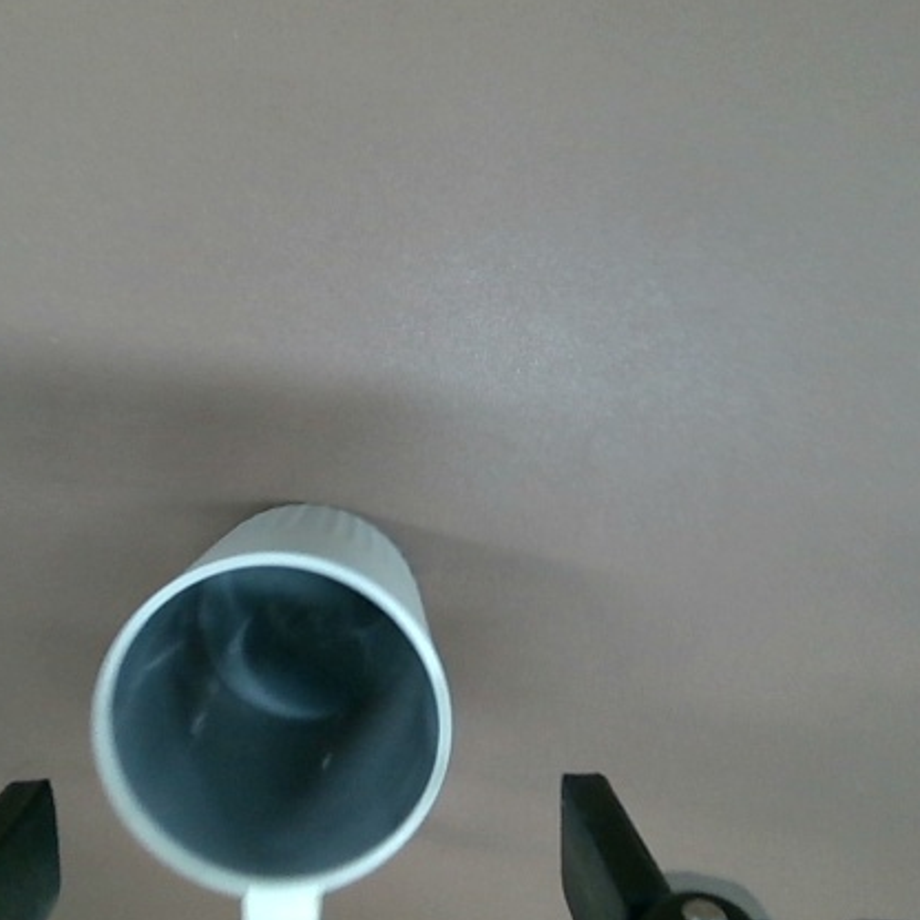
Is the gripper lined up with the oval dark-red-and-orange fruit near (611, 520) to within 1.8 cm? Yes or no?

I can't find the oval dark-red-and-orange fruit in this picture.

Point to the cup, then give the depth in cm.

(275, 715), 27.3 cm

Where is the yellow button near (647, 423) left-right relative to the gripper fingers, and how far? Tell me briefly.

I'd need a view that shows the yellow button, and this one doesn't.

